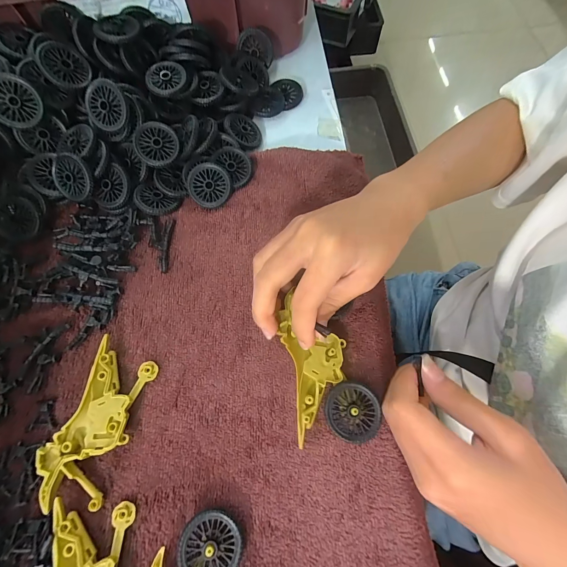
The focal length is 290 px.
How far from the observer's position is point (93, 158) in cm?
24.5

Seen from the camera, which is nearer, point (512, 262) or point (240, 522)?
point (240, 522)

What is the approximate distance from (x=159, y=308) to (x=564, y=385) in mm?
297

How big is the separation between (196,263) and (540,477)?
261mm

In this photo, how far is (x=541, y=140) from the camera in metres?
0.238

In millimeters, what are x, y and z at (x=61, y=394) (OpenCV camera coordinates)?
(-165, 83, 215)

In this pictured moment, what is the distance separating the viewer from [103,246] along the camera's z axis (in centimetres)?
24.3

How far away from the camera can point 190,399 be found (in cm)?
21.2

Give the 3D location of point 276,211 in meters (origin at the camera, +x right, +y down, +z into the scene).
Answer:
(-0.006, -0.065, 0.261)

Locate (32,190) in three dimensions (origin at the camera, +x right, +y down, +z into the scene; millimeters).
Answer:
(-216, -80, 248)

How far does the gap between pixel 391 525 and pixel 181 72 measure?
39.3cm

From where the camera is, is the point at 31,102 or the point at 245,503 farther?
the point at 31,102

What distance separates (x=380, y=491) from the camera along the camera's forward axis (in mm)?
191

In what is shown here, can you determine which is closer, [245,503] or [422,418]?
[422,418]

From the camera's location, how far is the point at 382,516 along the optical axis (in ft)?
0.610

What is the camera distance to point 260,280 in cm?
18.2

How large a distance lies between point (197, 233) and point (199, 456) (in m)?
0.176

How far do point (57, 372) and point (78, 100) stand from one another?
237 millimetres

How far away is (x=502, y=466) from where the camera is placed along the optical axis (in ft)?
0.493

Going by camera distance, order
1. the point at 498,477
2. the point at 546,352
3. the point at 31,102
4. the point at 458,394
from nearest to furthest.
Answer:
the point at 498,477 < the point at 458,394 < the point at 546,352 < the point at 31,102

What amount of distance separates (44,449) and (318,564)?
0.633ft

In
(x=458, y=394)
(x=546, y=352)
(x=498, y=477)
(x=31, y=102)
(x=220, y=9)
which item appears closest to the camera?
(x=498, y=477)

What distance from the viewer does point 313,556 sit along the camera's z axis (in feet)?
0.591
